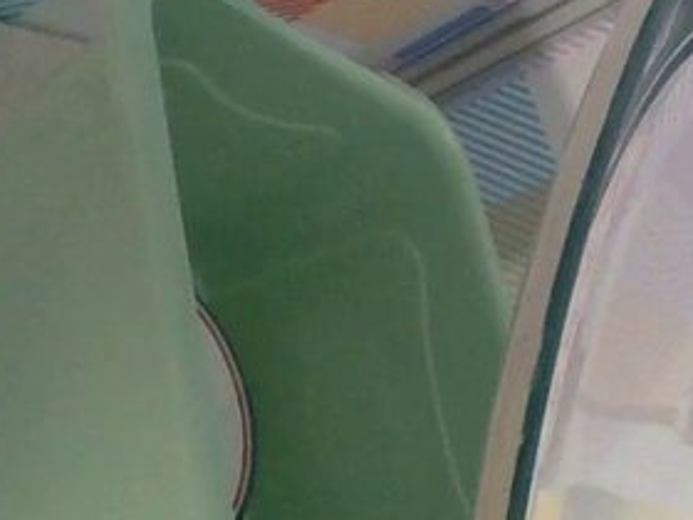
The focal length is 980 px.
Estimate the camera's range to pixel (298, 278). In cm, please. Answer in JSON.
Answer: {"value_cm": 59.5}
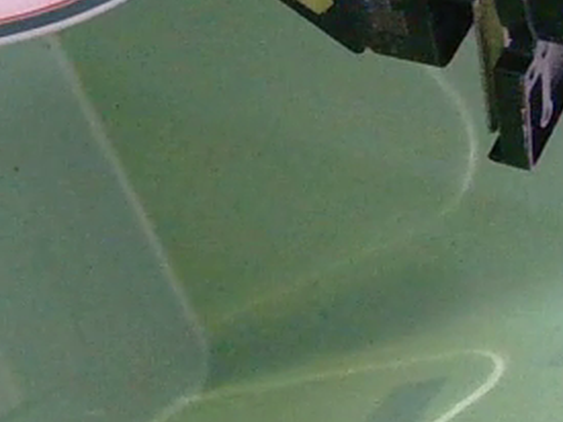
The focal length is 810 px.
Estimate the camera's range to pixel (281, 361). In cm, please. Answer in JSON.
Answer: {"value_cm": 31.7}
